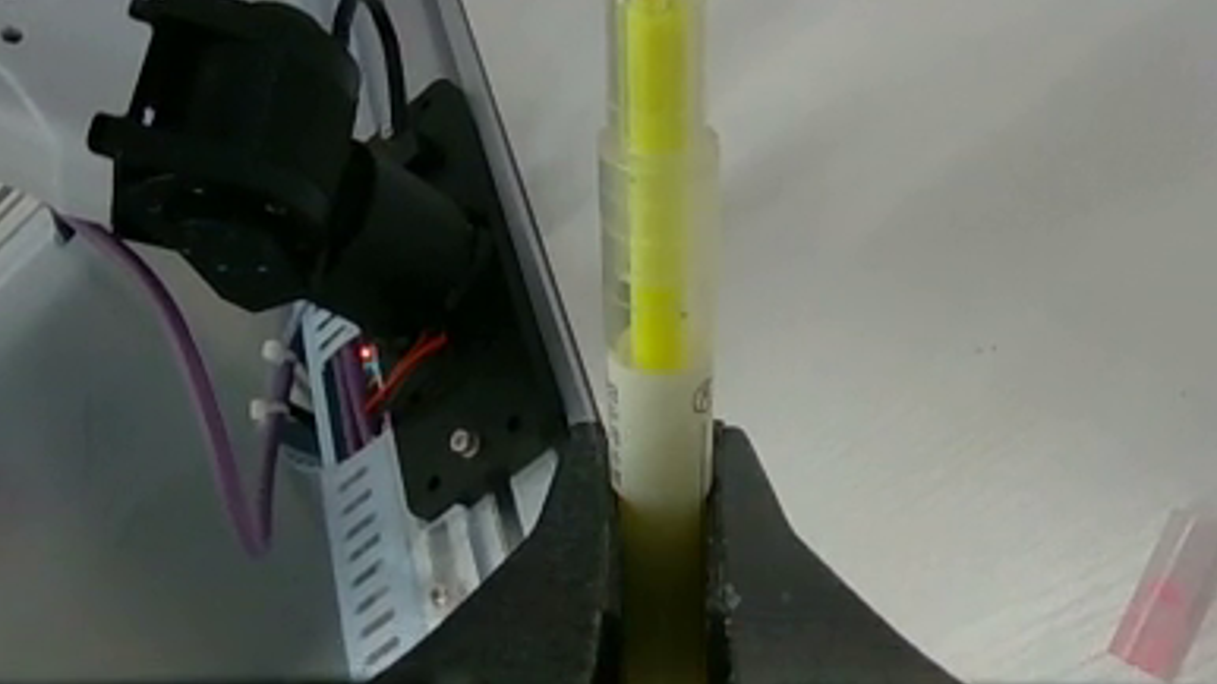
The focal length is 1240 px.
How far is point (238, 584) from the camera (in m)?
0.505
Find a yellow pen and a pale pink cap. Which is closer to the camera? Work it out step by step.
Yellow pen: at (657, 256), depth ≈ 10.3 cm
Pale pink cap: at (1168, 587), depth ≈ 29.5 cm
Depths: 10.3 < 29.5
Closer to the camera: yellow pen
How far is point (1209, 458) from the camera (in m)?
0.303
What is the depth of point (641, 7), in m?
0.095
